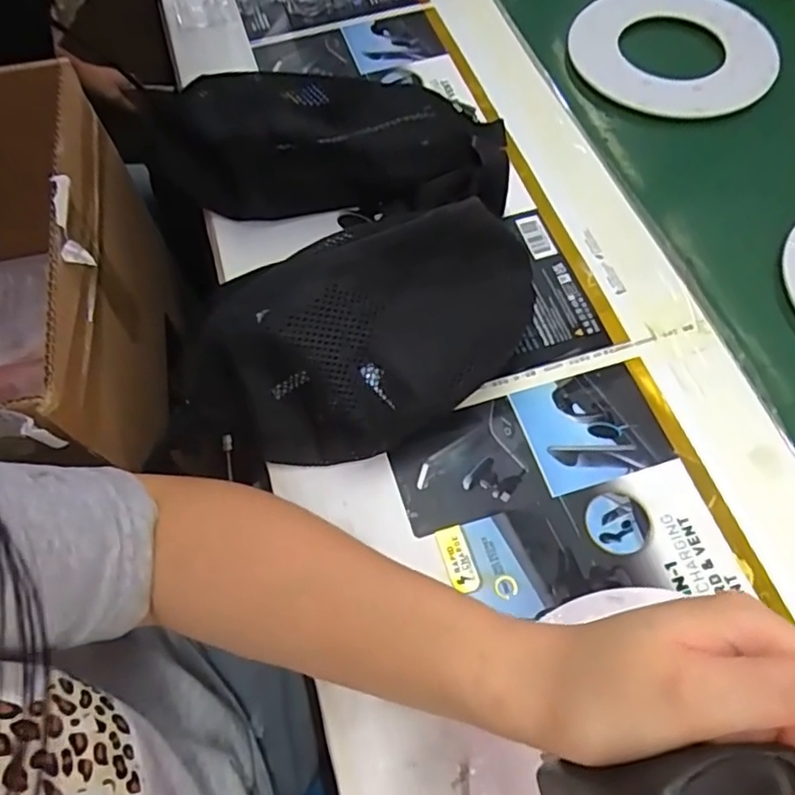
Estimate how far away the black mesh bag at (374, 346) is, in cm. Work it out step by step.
Edge pixels: (171, 432), (532, 267)
Physical size ~ 26.1 cm
Apparent size = sqrt((532 - 171)**2 + (432 - 267)**2) = 397 px
Focal length ~ 620 px
Distance from the camera = focal length * physical size / apparent size = 620 * 26.1 / 397 = 40.8 cm
